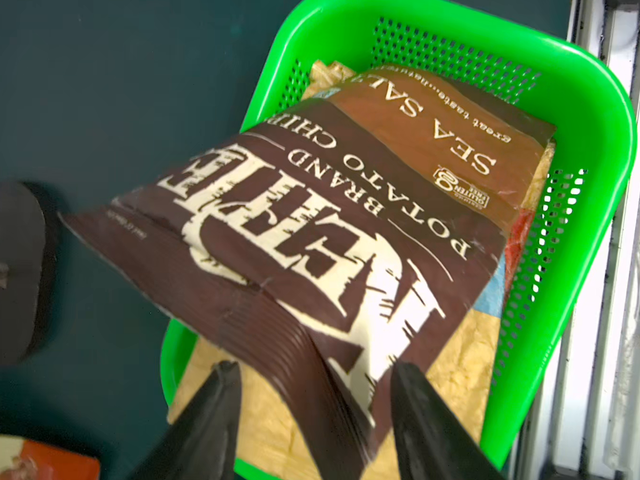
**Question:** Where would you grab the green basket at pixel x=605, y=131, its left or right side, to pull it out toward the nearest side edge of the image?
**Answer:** Right

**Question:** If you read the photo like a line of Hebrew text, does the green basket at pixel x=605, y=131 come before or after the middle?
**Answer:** Before

